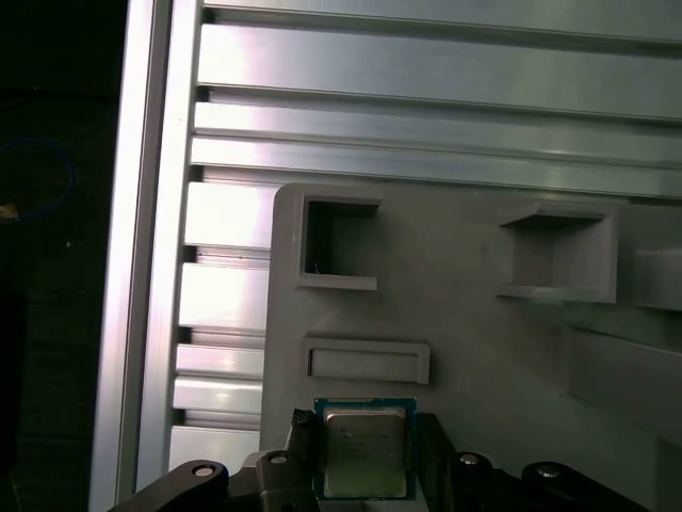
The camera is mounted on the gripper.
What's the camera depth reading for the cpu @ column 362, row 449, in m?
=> 0.147 m
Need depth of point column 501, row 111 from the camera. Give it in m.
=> 0.211 m
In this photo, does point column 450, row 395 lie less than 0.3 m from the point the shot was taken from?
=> yes
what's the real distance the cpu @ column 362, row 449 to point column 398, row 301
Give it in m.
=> 0.073 m
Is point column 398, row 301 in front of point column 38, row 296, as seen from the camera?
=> yes
